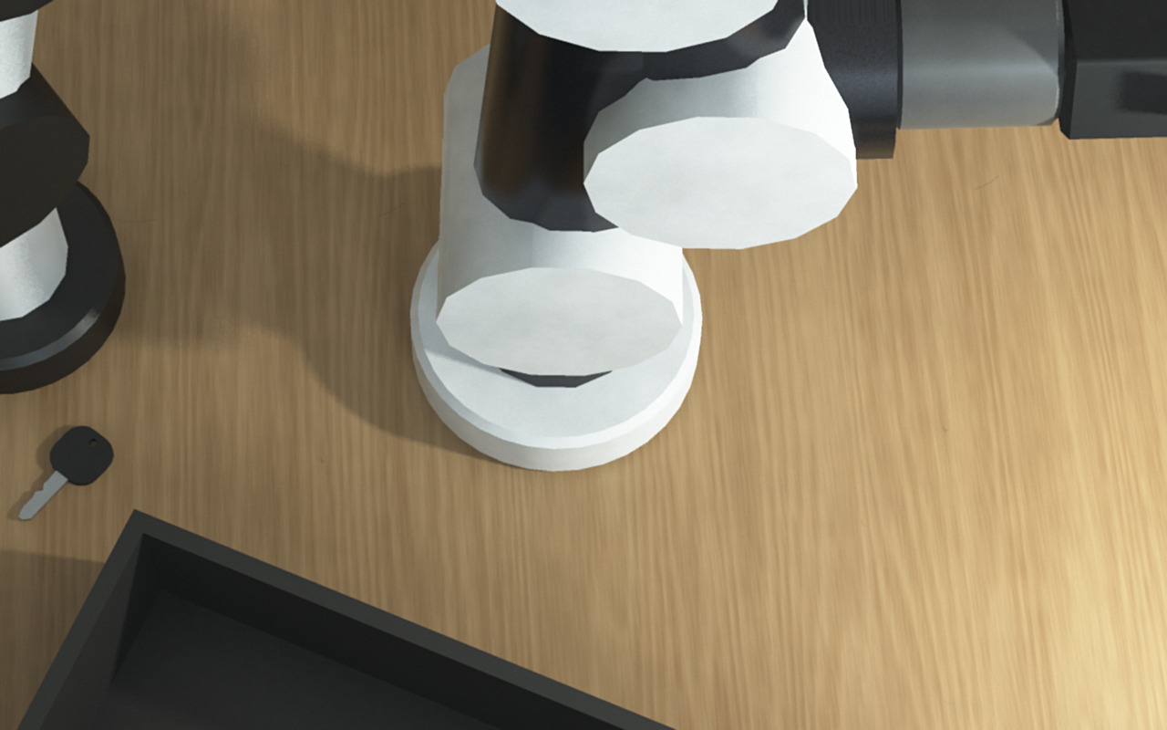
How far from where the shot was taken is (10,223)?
3.927ft

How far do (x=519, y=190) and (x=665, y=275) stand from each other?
0.080 metres

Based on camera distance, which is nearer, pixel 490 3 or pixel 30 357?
pixel 30 357

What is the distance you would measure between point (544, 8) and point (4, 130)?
0.955 feet

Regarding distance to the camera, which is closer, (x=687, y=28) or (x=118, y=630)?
(x=687, y=28)

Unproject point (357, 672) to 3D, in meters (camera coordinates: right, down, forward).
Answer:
(-0.106, 0.144, 1.261)

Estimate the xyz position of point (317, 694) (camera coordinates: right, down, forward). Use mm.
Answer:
(-124, 154, 1255)

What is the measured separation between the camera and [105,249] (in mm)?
1317

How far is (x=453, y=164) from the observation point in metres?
1.195

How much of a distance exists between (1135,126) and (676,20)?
219 mm

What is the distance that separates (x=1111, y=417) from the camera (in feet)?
4.370

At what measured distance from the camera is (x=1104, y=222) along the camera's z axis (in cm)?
137.9

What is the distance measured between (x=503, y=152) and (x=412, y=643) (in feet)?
0.746

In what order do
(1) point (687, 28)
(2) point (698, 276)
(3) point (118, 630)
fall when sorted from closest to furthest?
(1) point (687, 28) → (3) point (118, 630) → (2) point (698, 276)

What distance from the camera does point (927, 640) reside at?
1.279 m

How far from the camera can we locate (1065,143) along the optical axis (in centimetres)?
139.9

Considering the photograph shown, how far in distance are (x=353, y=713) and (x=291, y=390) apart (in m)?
0.171

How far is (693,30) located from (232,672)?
440mm

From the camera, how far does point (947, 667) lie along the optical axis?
1273 mm

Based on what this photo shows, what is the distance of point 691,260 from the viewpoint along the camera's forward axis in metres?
1.363

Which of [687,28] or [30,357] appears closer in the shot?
[687,28]

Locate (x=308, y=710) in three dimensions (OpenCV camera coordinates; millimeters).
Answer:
(-128, 161, 1252)

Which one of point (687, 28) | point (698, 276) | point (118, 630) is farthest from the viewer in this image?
point (698, 276)
